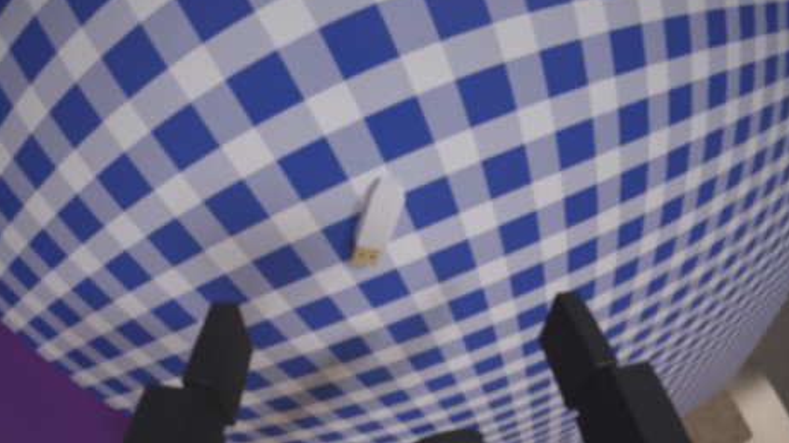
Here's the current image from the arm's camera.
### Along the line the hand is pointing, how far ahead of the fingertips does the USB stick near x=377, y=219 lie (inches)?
roughly 2.4 inches

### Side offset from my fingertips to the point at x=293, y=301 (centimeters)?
left by 5.1 centimeters

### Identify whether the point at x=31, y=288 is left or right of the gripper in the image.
left

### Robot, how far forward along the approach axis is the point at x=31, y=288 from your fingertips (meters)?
roughly 0.051 meters

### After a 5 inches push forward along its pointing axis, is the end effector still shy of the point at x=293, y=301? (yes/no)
no

